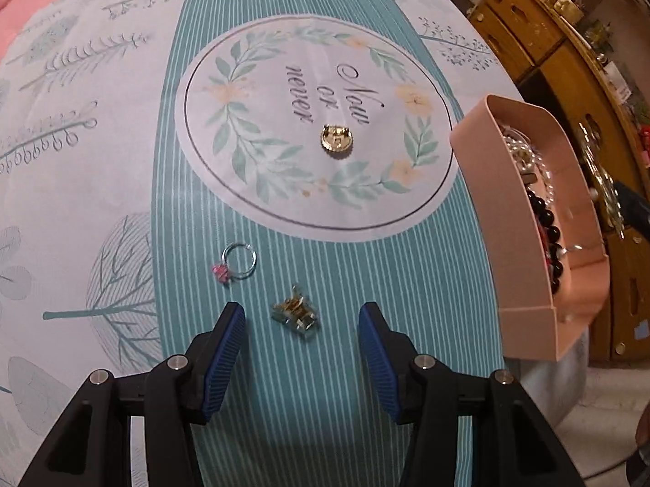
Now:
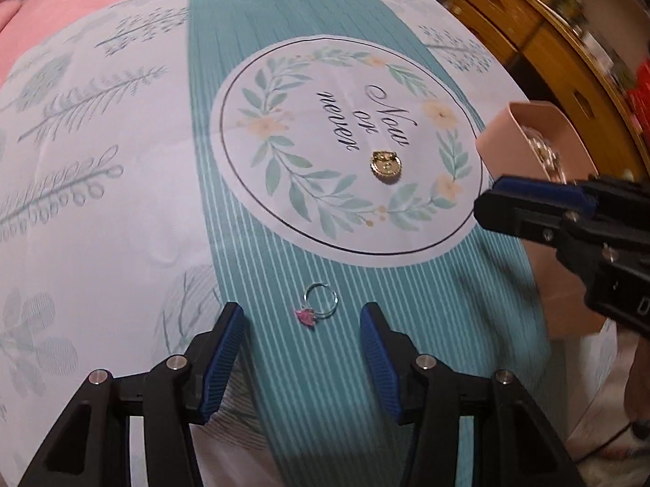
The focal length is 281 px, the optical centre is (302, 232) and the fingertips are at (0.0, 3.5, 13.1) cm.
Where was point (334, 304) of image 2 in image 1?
[252, 265]
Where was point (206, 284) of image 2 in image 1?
[141, 230]
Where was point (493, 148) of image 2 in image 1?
[465, 140]
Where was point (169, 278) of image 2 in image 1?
[113, 219]
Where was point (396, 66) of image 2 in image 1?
[379, 49]
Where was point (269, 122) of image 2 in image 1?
[232, 89]
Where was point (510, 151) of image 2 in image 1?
[481, 144]
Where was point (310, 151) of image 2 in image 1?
[263, 119]
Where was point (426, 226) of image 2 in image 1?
[370, 206]
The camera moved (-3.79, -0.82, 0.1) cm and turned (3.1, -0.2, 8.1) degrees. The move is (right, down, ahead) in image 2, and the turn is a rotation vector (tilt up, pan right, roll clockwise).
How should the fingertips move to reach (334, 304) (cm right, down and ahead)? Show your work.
In image 1: (252, 265)
Lens distortion: small
Without the rotation = (252, 265) rotated by (-3.1, 0.2, -8.1) degrees = (259, 287)
Shift in x = 259 - 334 = -75 px
Pixels from centre = 259 - 302 = -43 px
Depth = (focal length * move right - pixels from centre * move ahead) / shift = (281 * (-3.79) - (-43) * 0.1) / (-75) = (-1064.99 - (-4.3)) / (-75) = -1060.69 / (-75) = 14.1 cm
Right of the camera = (x - centre x) * depth / focal length = (334 - 302) * 14.1 / 281 = 1.6 cm
Down from the camera = (y - centre y) * depth / focal length = (304 - 232) * 14.1 / 281 = 3.6 cm
From the fingertips = (right, down, depth) - fingertips = (1.6, 3.6, 14.1) - (0.0, 3.5, 13.1) = (1.6, 0.1, 1.0) cm
If I closed now, would that point be between the fingertips? maybe
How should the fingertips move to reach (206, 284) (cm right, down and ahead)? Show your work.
In image 1: (141, 230)
Lens distortion: too large to triangulate
Depth by eye ≈ 13.6 cm
Right of the camera ≈ -4.9 cm
Down from the camera ≈ 2.7 cm
From the fingertips = (right, down, depth) - fingertips = (-4.9, 2.7, 13.6) - (0.0, 3.5, 13.1) = (-4.9, -0.8, 0.5) cm
If I closed now, would that point be between the fingertips? maybe
